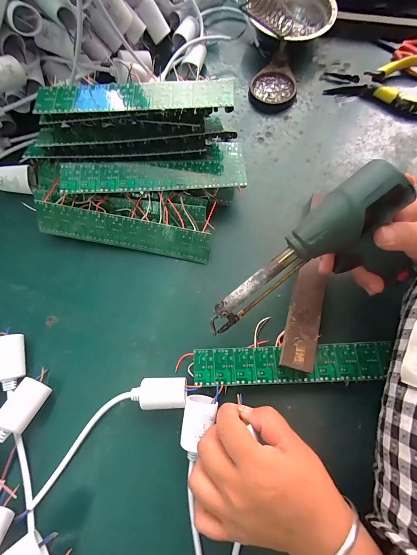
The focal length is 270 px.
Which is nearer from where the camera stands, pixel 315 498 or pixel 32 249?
pixel 315 498

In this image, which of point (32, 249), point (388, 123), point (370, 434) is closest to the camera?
point (370, 434)

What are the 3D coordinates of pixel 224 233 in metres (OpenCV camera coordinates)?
(0.020, -0.054, 0.333)

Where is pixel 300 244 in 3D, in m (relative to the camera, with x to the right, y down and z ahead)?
(0.071, -0.026, 0.207)

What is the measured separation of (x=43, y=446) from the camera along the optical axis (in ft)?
0.87

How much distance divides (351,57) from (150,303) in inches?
17.90

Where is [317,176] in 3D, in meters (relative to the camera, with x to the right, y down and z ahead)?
(0.144, -0.134, 0.354)

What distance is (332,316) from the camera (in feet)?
1.03

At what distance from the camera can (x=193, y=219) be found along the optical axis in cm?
30.8

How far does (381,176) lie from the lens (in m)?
0.19

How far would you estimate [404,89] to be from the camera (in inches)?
15.24

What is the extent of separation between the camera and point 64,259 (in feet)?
1.07

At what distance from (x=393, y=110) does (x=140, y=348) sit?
17.90 inches

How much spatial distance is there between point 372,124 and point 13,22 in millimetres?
439

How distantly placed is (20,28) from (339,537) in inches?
21.13

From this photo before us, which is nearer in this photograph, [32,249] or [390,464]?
[390,464]

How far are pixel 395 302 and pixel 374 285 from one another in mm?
74

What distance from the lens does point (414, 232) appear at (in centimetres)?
20.6

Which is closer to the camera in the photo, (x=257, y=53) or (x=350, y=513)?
(x=350, y=513)

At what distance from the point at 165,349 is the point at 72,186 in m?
0.20

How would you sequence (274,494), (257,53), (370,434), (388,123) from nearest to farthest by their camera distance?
(274,494) → (370,434) → (388,123) → (257,53)

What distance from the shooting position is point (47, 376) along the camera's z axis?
285 mm

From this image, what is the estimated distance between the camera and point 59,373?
11.29 inches
